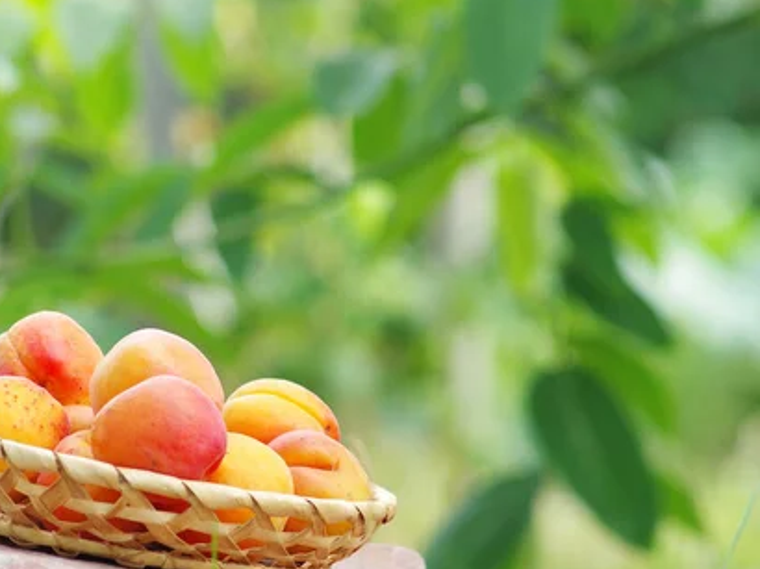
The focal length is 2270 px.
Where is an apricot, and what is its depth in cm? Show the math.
Location: (162, 429)
Opposite edges: (93, 425), (225, 434)
Span in pixels = √((225 - 93)² + (434 - 425)²) = 132 px
Real span ≈ 5.2 cm
Depth = focal length · real span / span in pixels = 2270 · 5.2 / 132 = 89.4 cm
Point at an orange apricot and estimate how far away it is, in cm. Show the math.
Location: (151, 366)
Opposite edges: (93, 373), (210, 362)
Span in pixels = √((210 - 93)² + (373 - 362)²) = 118 px
Real span ≈ 4.8 cm
Depth = focal length · real span / span in pixels = 2270 · 4.8 / 118 = 92.3 cm
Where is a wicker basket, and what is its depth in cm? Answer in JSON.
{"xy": [136, 510], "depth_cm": 87.2}
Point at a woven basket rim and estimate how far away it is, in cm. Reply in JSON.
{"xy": [141, 477], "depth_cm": 85.9}
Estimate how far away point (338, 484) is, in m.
0.93
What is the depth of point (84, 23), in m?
1.29
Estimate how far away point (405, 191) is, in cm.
133.6
